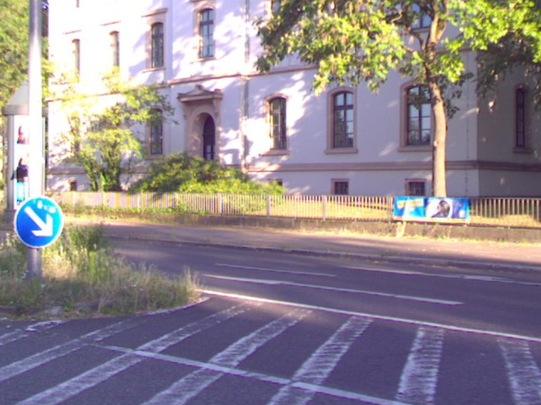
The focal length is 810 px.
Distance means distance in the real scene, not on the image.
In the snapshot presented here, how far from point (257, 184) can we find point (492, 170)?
1046 centimetres

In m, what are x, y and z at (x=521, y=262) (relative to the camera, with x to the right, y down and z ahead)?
(5.06, 1.17, 16.35)

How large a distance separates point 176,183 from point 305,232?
7428mm

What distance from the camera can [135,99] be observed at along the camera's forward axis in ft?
109

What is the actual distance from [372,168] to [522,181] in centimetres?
556

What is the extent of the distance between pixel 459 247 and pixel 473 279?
542 centimetres

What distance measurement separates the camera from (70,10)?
44.3m

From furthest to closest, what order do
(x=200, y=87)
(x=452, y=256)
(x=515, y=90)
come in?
(x=200, y=87), (x=515, y=90), (x=452, y=256)

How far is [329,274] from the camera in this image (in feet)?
48.8

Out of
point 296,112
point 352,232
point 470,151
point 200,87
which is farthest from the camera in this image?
point 200,87

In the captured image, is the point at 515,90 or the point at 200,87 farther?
the point at 200,87

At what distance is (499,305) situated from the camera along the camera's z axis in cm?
1026

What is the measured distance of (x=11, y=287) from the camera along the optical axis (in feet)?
30.3

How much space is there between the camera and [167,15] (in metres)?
38.6

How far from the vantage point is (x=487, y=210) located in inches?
971

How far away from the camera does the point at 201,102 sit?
35.9 metres

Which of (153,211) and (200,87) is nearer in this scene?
(153,211)

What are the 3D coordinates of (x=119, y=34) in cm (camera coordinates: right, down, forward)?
(-770, -835, 4105)

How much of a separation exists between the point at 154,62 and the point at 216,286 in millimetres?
29748

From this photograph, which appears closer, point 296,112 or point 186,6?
point 296,112

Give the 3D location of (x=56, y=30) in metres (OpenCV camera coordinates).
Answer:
(-11.98, -9.37, 44.99)

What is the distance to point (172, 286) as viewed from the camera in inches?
391

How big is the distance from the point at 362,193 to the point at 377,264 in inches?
514
